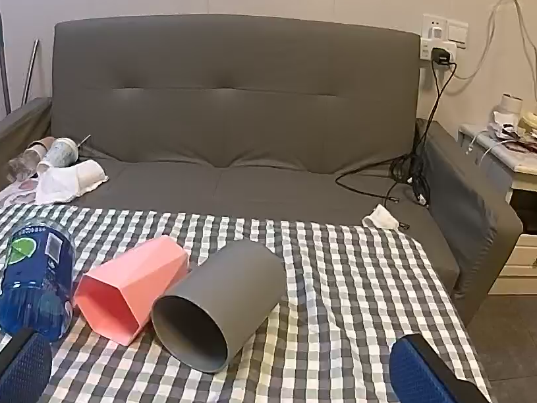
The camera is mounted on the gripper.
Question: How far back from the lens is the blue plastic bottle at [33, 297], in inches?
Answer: 11.3

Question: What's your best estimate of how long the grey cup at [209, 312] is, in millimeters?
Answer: 115

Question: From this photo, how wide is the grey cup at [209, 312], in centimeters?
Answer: 6.6

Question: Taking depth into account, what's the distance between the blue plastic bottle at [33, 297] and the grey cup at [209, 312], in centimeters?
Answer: 14.0

